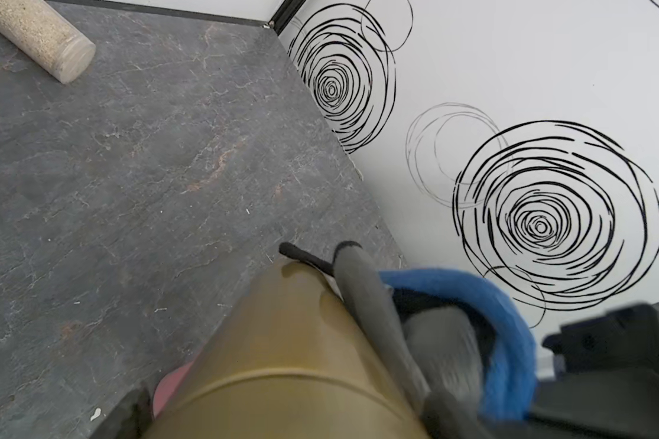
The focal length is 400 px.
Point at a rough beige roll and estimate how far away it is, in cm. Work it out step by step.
Pixel: (9, 5)
Edges: (18, 46), (51, 6)
Apparent span = √((51 - 18)² + (46 - 6)²) = 52 px
Actual span ≈ 6.2 cm
Distance from the camera = focal length · actual span / apparent span = 400 · 6.2 / 52 = 47.7 cm
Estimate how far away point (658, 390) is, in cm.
13.1
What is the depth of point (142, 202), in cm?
52.5
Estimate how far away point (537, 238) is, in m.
0.73
